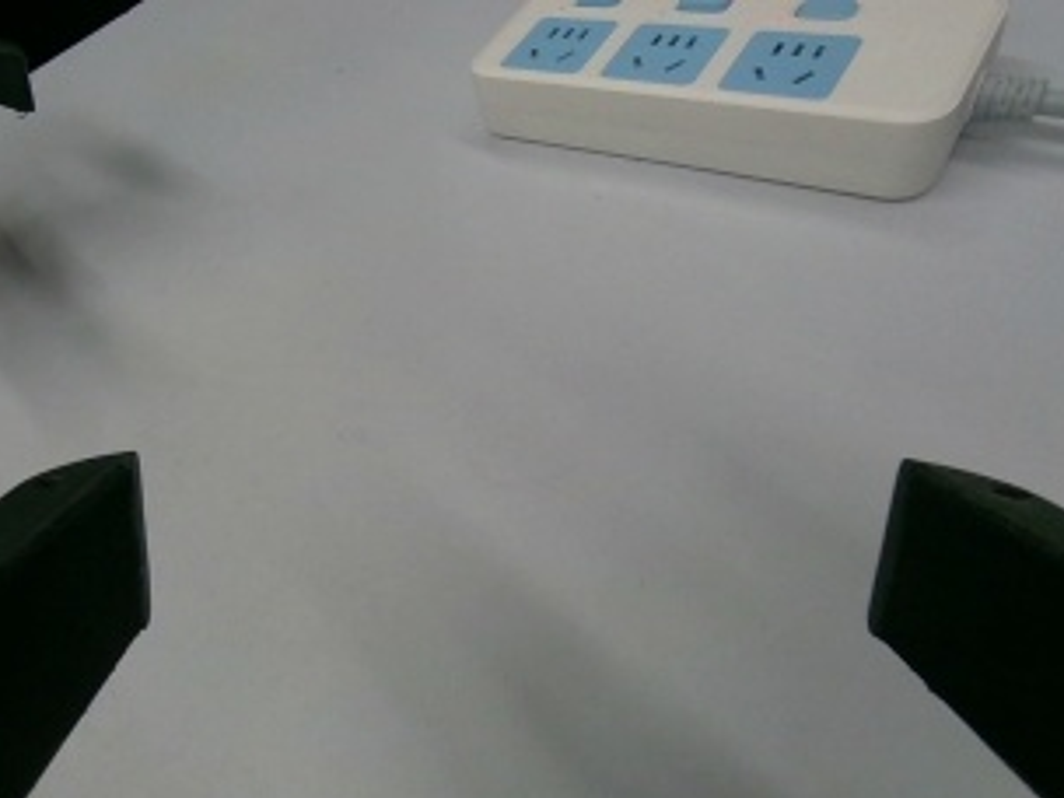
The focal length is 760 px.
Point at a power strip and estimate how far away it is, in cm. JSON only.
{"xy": [799, 92], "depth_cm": 23.0}
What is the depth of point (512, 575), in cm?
19.8
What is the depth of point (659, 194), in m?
0.263
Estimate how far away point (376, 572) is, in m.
0.211
